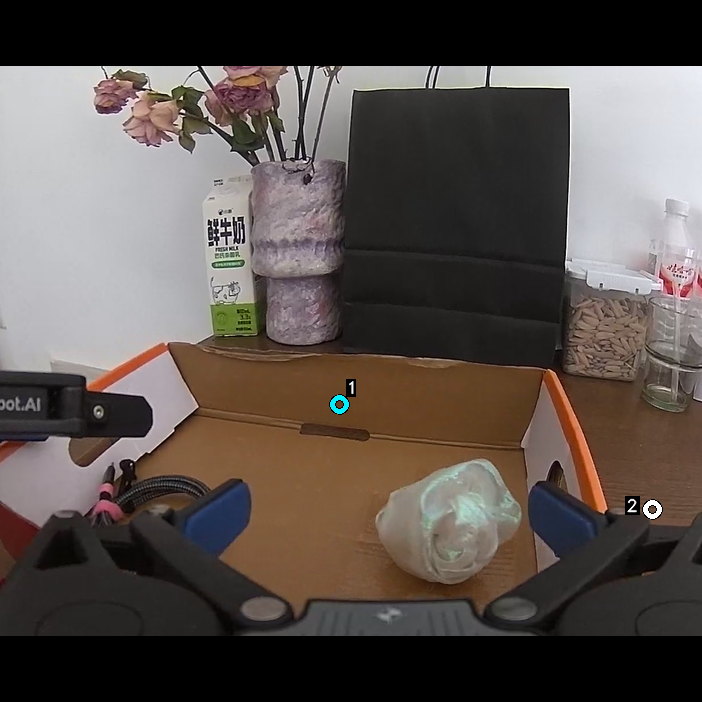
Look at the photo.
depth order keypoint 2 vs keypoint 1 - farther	Keypoint 1
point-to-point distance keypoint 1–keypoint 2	253 mm
